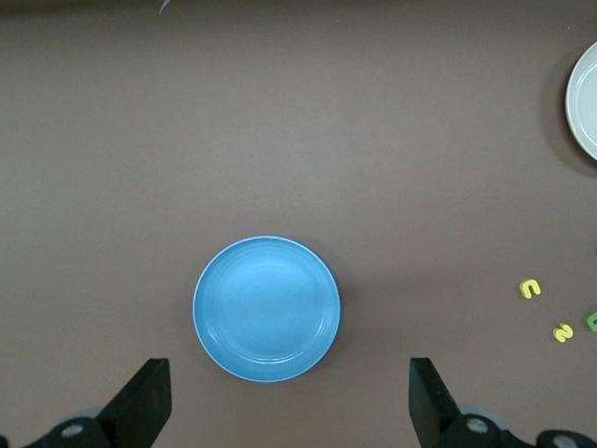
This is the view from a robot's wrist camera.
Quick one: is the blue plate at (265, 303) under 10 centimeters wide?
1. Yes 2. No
2.
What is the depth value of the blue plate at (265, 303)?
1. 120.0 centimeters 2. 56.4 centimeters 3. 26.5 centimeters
2.
